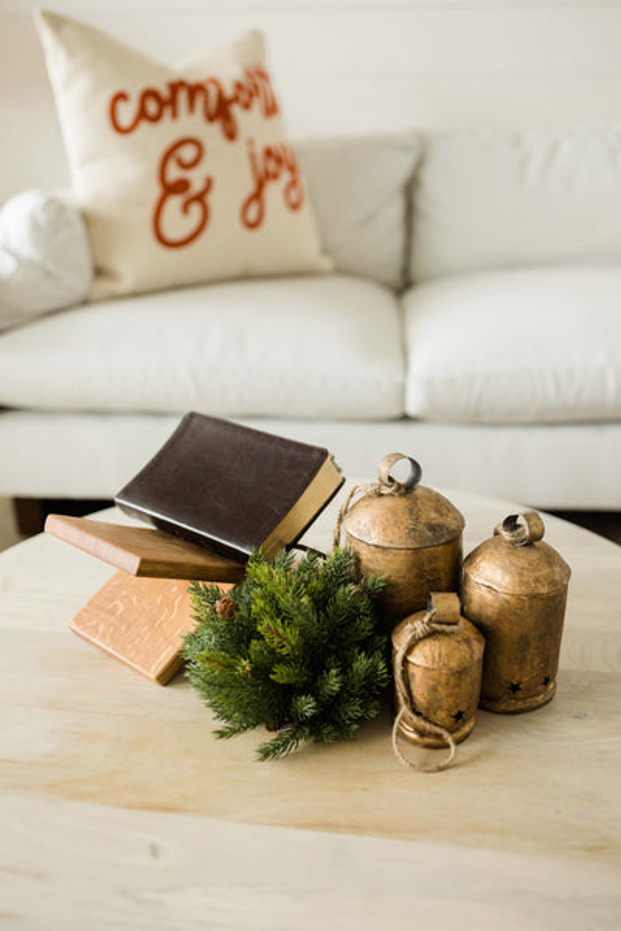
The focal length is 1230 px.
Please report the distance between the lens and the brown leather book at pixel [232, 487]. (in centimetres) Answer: about 120.9 cm
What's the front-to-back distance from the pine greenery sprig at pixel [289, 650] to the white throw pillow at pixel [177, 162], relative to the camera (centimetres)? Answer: about 119.1 cm
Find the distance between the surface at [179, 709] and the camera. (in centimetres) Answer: about 109.5 cm
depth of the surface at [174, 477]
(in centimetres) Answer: about 125.1 cm
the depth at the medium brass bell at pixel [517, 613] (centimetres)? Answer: about 103.5 cm
